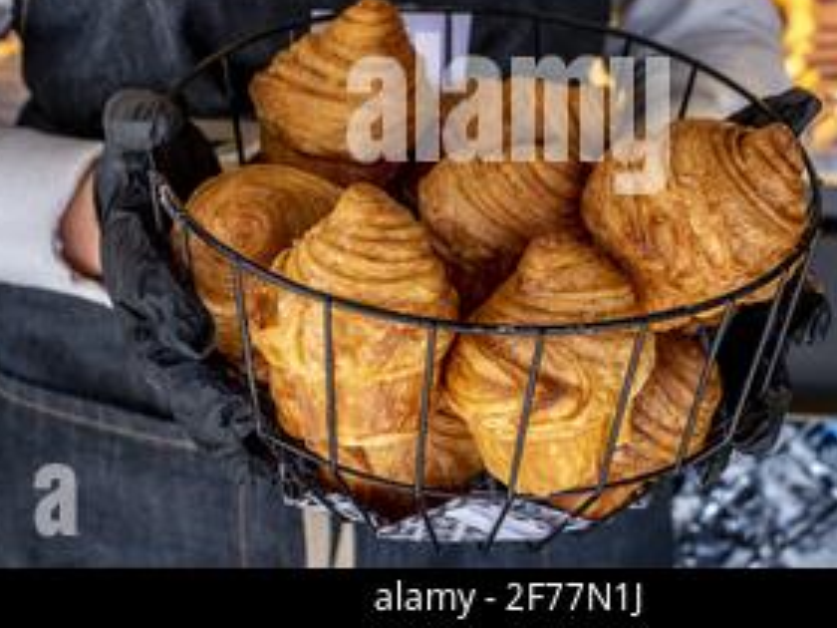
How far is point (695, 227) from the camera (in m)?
0.91
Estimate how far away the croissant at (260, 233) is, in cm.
93.0
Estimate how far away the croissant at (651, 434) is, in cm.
92.3
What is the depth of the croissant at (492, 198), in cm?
96.3
